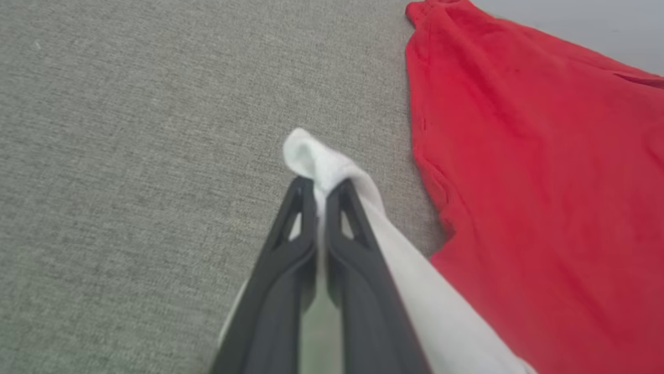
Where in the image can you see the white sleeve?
(462, 337)

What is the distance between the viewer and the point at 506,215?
21.0cm

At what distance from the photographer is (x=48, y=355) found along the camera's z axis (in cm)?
13.4

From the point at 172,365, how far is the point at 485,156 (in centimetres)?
18.5

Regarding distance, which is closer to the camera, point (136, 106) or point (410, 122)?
point (136, 106)

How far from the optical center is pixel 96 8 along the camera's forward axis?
22.8 cm

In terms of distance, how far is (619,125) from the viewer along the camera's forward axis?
0.278 m

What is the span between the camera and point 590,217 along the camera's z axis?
22.6 cm

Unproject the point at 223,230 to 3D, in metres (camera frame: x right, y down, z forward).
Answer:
(-0.045, 0.018, 0.170)

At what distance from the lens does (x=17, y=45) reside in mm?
197

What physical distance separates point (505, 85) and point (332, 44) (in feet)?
0.384

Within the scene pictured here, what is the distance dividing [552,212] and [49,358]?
0.232 meters

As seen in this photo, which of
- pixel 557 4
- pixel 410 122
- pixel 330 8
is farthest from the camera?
pixel 557 4

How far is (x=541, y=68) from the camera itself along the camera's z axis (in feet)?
0.920

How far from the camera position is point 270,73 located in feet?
0.759

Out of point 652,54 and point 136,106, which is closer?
point 136,106

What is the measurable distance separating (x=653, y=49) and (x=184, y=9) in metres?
0.669

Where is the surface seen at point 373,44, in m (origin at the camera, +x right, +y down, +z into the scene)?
(0.029, -0.100, 0.281)
